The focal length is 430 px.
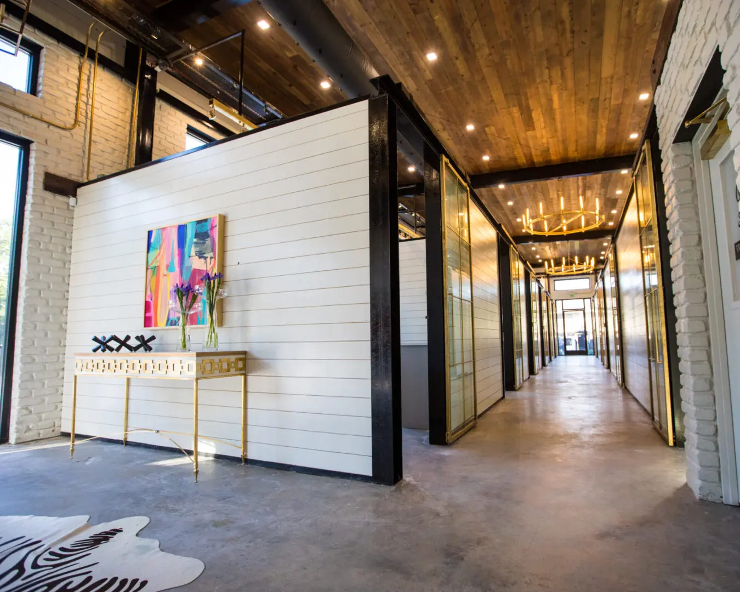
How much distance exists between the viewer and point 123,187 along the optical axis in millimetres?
4785

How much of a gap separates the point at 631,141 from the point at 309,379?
6.42 m

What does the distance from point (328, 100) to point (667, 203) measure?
14.9 ft

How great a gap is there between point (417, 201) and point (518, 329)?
12.1 ft

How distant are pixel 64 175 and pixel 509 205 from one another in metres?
8.45

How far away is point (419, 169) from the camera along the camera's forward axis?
5555mm

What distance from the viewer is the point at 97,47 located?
505cm

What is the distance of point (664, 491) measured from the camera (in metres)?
2.89

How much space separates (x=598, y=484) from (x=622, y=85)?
15.5 feet

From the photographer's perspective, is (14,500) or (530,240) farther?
(530,240)

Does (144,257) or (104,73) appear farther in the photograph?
(104,73)

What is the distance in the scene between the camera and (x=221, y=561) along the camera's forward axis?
2.01 metres

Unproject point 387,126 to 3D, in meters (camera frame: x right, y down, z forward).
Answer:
(0.14, -1.31, 3.31)

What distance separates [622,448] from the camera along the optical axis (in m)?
4.08

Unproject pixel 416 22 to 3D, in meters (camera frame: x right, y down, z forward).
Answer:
(0.46, -2.72, 4.26)

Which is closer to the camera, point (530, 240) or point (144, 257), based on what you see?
point (144, 257)

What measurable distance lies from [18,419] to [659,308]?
6651mm

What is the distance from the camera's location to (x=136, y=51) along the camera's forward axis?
561cm

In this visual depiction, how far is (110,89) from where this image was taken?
5.40 meters

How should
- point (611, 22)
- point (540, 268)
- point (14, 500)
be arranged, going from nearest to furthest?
point (14, 500) < point (611, 22) < point (540, 268)

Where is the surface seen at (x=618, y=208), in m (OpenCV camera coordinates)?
(5.92, -2.09, 10.23)

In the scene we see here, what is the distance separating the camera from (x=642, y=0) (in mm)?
3893

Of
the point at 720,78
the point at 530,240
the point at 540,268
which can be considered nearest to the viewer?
the point at 720,78
